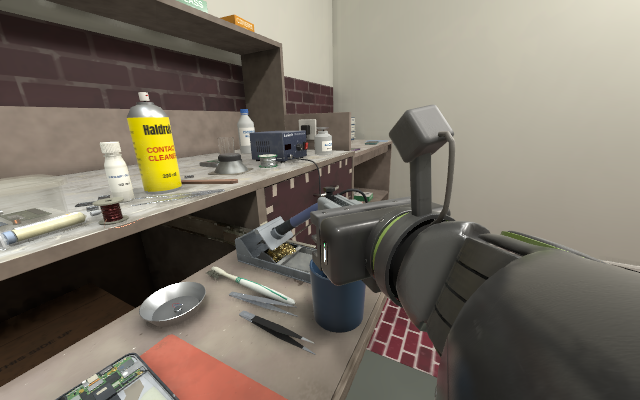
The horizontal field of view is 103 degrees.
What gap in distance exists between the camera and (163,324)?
31.9 cm

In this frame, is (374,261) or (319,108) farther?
(319,108)

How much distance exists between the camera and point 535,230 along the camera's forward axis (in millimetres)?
1651

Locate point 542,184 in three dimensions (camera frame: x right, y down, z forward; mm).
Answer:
(1377, -96, 1570)

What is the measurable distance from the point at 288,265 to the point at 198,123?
0.821m

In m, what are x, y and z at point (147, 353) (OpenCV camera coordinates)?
(-0.194, 0.172, 0.285)

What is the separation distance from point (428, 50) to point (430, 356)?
5.749 ft

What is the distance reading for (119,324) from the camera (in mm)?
331

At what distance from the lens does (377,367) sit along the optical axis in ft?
3.327

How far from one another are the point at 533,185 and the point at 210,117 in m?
1.889

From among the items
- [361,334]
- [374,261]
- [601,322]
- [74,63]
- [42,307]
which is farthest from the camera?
[74,63]

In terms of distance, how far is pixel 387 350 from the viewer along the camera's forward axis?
1.086 m

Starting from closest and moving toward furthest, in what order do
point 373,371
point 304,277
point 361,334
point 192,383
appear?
1. point 192,383
2. point 361,334
3. point 304,277
4. point 373,371

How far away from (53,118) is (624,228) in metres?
2.575

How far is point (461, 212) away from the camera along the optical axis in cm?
183.0

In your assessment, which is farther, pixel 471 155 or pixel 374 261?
pixel 471 155

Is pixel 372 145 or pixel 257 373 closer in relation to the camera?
pixel 257 373

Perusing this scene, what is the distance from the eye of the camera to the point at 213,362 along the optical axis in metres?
0.272

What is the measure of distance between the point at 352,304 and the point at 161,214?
29.5cm

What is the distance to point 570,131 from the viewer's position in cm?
144.5

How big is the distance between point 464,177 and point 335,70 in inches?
49.03

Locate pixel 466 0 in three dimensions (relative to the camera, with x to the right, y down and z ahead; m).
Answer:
(0.867, -1.181, 1.501)

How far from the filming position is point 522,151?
157.1 centimetres
